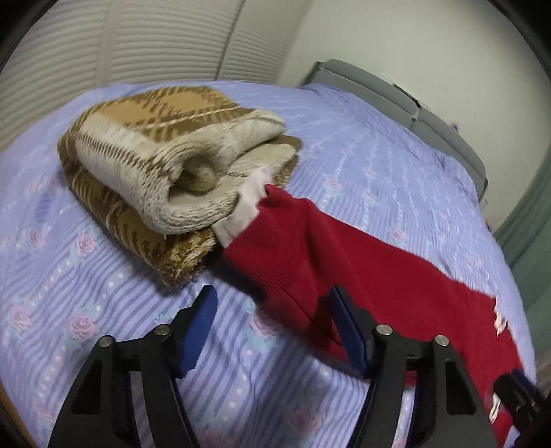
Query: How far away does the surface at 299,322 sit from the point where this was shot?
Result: 11.8 cm
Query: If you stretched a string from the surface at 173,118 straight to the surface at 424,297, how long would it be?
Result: 28.2 cm
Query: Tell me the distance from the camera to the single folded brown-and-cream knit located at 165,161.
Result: 8.4 cm
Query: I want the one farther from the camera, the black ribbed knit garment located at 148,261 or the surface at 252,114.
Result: I don't see any black ribbed knit garment in this image.
